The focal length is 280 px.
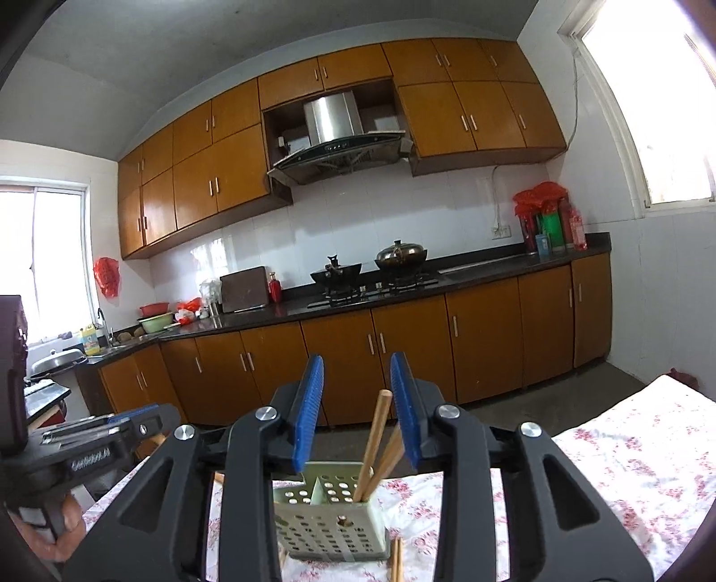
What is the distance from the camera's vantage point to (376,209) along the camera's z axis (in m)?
1.86

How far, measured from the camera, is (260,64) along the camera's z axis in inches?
57.95

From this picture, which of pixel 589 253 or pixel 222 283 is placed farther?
pixel 222 283

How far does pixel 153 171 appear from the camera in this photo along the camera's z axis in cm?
162.9

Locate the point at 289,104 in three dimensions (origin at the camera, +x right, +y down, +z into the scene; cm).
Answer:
(-45.1, -123.6, 149.3)

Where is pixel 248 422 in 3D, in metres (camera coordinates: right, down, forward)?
(-0.033, 0.040, 0.072)

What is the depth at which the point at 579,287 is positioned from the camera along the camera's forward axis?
1203 mm

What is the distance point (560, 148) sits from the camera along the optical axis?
1.31 m

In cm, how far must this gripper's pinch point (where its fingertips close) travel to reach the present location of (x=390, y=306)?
123.5

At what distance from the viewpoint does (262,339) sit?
4.759 feet

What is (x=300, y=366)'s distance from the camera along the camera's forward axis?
4.747 feet

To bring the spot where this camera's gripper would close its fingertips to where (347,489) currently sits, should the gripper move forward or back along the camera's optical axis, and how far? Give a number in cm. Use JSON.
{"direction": "forward", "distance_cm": 11.7}

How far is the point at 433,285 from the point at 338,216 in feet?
2.95

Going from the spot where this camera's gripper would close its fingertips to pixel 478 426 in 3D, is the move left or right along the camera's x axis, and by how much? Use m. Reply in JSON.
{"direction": "right", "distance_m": 0.034}

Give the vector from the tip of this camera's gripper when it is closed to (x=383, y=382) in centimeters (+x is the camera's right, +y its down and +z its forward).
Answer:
(13.7, 45.0, 128.1)

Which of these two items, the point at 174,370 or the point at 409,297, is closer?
the point at 409,297

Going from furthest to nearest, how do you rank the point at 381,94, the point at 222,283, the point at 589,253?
the point at 222,283 → the point at 381,94 → the point at 589,253

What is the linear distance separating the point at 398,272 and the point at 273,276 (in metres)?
0.94

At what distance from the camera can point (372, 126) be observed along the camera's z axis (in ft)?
5.84

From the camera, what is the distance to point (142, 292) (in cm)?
200.7

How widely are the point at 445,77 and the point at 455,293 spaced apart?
1.40 m

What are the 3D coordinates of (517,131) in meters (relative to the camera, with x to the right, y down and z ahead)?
(1.016, -1.011, 1.326)

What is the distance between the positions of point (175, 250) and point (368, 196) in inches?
69.79

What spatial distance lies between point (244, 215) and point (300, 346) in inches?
42.85

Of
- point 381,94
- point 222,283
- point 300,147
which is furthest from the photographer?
point 222,283

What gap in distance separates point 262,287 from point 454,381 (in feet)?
4.72
